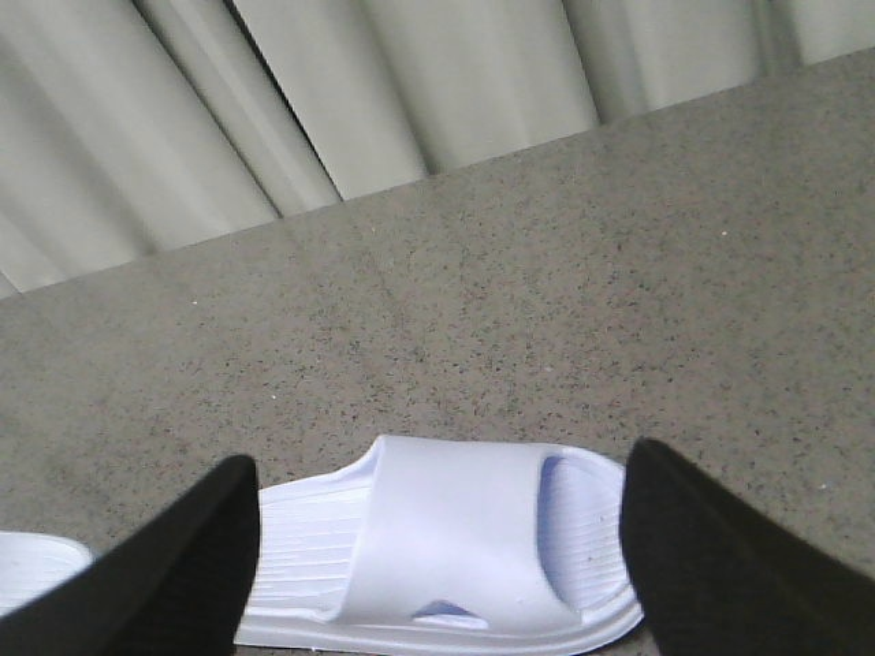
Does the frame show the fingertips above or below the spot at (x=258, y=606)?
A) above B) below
A)

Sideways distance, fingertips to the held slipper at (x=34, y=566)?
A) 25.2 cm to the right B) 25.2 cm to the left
B)

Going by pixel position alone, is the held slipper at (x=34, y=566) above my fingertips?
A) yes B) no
B)

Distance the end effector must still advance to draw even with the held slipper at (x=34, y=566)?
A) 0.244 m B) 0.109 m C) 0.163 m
A)

